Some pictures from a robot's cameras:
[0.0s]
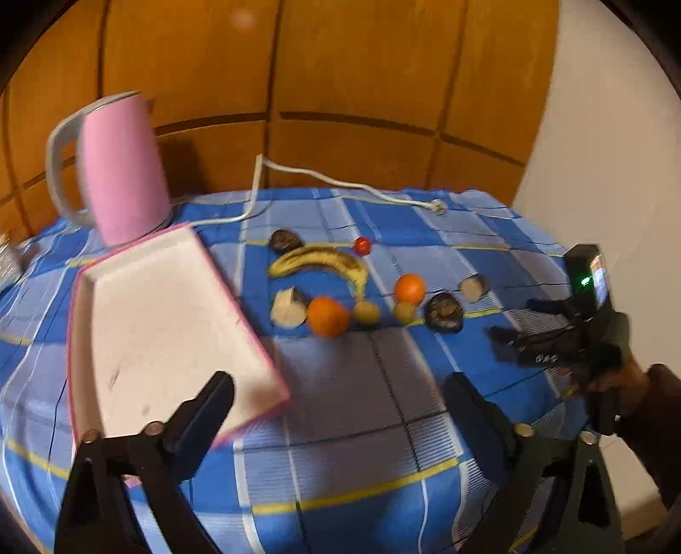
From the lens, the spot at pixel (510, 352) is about 264 mm away.
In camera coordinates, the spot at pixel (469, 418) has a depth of 81 mm.
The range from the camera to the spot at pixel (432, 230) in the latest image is 455 mm.
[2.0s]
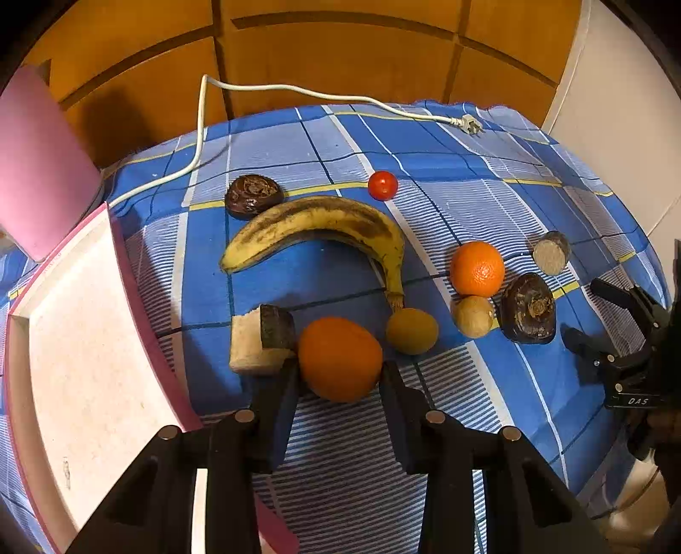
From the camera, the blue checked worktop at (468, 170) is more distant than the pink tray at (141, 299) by 108 mm.
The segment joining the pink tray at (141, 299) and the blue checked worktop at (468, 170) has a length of 337 mm.
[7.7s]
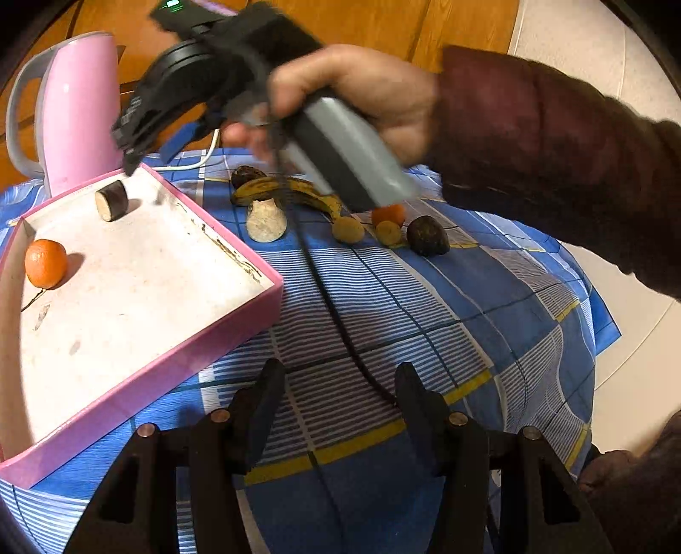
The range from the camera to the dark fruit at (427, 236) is 251 mm.
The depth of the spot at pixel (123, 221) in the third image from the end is 276 mm.
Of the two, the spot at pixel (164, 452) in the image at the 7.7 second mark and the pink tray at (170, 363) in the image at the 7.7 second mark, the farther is the pink tray at (170, 363) in the image at the 7.7 second mark.
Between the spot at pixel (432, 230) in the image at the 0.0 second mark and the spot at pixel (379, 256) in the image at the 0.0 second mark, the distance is 157 mm.
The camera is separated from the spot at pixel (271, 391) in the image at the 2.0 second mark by 90 mm.
